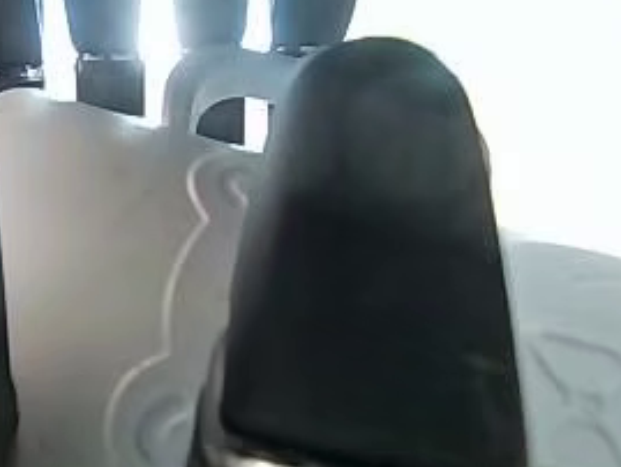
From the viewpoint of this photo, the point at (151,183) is 4 inches away.
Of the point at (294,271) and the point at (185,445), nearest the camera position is the point at (294,271).
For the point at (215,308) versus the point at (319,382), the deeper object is the point at (215,308).
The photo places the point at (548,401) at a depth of 3 inches.
